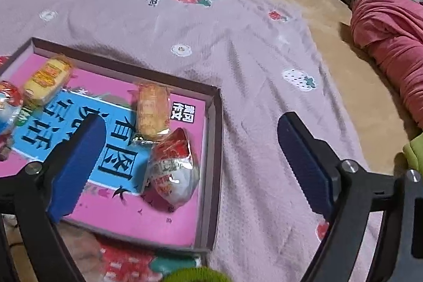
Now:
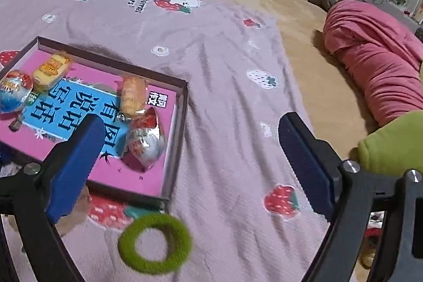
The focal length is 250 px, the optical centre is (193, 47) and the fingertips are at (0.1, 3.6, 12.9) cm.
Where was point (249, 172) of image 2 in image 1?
[299, 198]
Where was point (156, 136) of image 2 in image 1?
[188, 168]
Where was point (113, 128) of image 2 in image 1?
[128, 154]
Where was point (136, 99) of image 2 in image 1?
[157, 115]
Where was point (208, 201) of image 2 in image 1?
[253, 240]
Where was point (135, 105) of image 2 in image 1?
[156, 124]
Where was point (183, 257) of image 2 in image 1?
out of view
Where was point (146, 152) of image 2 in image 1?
[176, 190]
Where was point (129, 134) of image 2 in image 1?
[152, 166]
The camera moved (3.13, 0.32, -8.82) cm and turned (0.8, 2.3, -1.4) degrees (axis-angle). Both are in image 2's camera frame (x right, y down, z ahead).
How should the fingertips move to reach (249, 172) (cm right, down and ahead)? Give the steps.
Same point in image 1: (299, 198)
Lens distortion: too large to triangulate
Depth by eye ~ 33.6 cm
Right of the camera ~ 8.4 cm
Down from the camera ~ 18.8 cm
Offset = (right, down, depth) - fingertips = (8.4, 18.8, 33.6) - (0.1, 3.6, 12.9) = (8.3, 15.2, 20.7) cm
Between the fingers? no
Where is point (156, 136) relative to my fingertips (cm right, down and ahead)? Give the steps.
Same point in image 1: (188, 168)
Lens distortion: too large to triangulate
Depth by eye ~ 29.9 cm
Right of the camera ~ -4.7 cm
Down from the camera ~ 11.2 cm
Offset = (right, down, depth) - fingertips = (-4.7, 11.2, 29.9) - (0.1, 3.6, 12.9) = (-4.8, 7.6, 17.0) cm
Between the fingers? no
